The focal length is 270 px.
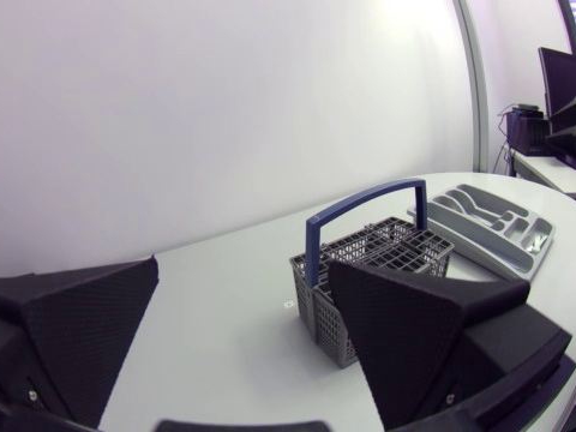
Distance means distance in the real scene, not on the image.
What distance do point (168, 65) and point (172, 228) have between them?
467 mm

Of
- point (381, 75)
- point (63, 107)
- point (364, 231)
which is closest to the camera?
point (364, 231)

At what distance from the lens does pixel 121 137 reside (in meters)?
0.599

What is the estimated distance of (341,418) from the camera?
26.5cm

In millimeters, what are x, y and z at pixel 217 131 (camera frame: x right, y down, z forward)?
(-190, -233, 705)

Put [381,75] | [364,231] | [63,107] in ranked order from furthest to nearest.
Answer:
[381,75] > [63,107] > [364,231]

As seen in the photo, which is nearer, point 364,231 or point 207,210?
point 364,231

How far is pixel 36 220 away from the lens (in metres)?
0.549

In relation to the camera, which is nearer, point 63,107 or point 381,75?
point 63,107

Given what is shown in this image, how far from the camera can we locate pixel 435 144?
1.098m

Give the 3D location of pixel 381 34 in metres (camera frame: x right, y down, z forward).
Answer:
(0.381, -0.659, 0.813)

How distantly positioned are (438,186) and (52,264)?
1.329 meters

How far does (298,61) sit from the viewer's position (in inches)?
28.72

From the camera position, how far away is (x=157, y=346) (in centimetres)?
40.1

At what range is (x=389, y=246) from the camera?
1.284 ft

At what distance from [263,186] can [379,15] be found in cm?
79.8

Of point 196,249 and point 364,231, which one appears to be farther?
point 196,249

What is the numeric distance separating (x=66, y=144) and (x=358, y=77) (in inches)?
37.01

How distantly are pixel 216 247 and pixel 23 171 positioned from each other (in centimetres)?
63.0

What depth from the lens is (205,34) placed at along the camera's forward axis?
0.596 metres

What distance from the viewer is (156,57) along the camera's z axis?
564 mm

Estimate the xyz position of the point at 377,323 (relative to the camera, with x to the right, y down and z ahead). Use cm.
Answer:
(2.8, 3.3, 7.6)

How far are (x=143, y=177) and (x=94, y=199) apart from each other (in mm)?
164
